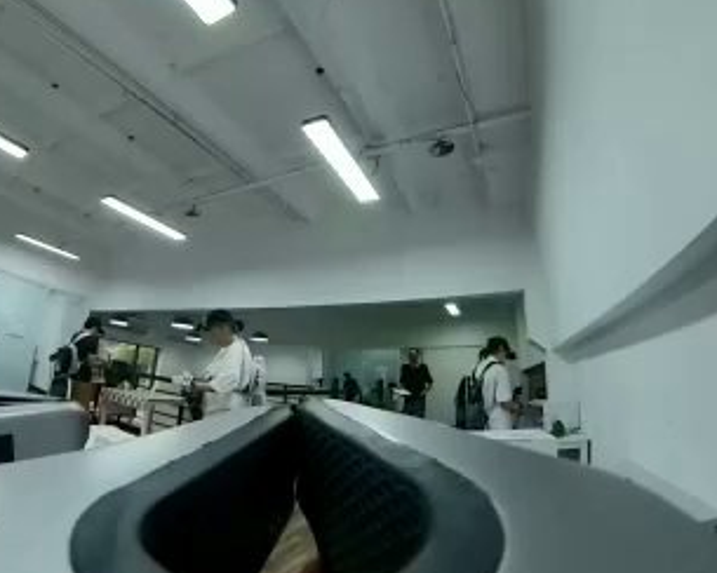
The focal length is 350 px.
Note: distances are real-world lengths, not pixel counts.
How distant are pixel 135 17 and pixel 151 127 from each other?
58.62 inches

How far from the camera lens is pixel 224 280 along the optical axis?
5191mm

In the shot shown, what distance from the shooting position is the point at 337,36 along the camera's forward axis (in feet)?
6.553

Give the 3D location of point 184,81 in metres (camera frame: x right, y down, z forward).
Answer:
(-1.406, -1.671, 2.370)

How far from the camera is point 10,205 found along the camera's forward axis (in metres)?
4.460

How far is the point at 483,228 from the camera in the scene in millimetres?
3958

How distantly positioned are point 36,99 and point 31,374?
4961 mm

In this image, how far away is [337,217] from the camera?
15.473ft

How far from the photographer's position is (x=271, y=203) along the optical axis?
4620 mm

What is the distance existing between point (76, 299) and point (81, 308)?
0.205 m

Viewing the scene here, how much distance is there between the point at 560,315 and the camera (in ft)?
8.846

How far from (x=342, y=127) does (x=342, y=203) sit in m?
1.481

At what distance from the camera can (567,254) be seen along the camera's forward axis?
223.1 cm

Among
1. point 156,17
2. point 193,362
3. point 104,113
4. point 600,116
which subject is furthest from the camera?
point 193,362

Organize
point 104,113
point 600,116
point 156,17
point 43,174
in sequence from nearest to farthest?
1. point 600,116
2. point 156,17
3. point 104,113
4. point 43,174

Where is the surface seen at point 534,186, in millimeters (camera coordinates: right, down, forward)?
(1619, -853, 3033)

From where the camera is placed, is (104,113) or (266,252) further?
(266,252)

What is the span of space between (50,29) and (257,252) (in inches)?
151.09

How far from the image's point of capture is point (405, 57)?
2.194 meters

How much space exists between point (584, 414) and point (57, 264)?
7.860 meters

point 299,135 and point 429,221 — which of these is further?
point 429,221

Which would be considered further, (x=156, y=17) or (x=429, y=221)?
(x=429, y=221)

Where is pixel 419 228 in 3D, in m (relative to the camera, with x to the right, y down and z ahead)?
(0.744, -0.679, 4.251)
